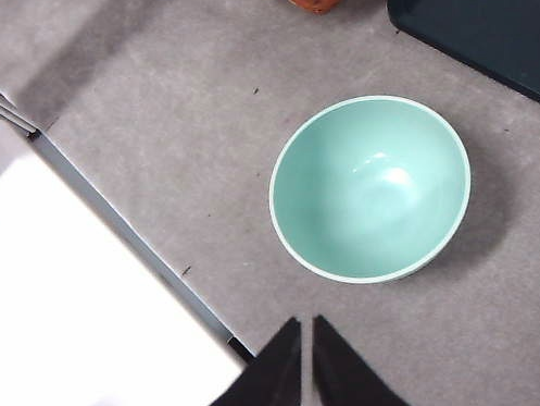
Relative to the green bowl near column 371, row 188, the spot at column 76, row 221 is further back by 97 mm.
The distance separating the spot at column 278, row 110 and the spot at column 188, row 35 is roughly 132 mm.
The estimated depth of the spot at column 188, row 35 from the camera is 463 mm.
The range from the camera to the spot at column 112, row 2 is 519 mm.
